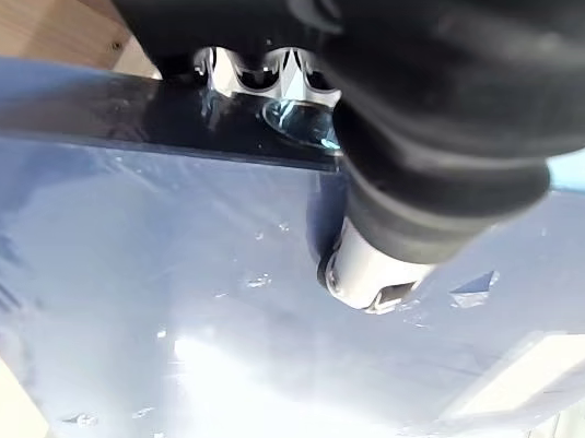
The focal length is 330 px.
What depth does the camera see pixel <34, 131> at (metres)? 0.08
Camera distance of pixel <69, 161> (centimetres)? 8
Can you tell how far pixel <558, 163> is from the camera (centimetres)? 12
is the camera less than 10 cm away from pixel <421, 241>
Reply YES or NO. YES.
